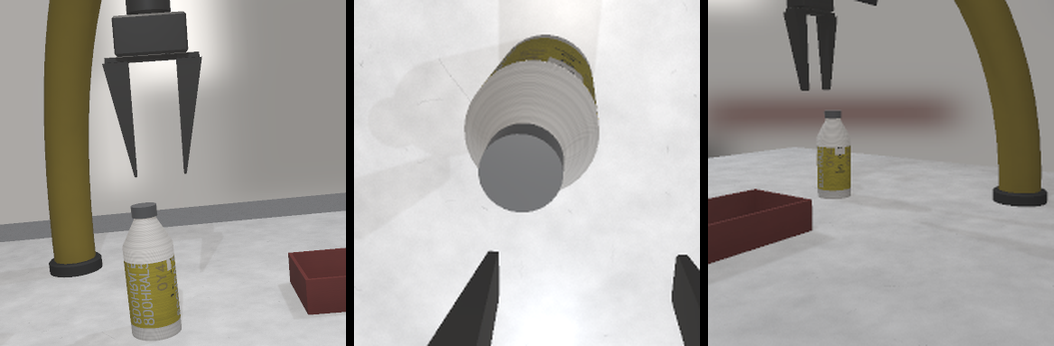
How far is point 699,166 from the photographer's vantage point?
1.103ft

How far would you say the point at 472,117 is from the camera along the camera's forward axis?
22.0cm

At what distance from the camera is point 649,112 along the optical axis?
32.6 cm

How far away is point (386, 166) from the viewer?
357 millimetres

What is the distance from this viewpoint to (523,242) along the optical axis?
0.370 meters

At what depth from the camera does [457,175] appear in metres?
0.355

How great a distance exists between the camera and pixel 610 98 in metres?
0.324

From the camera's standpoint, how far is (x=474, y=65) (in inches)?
12.79
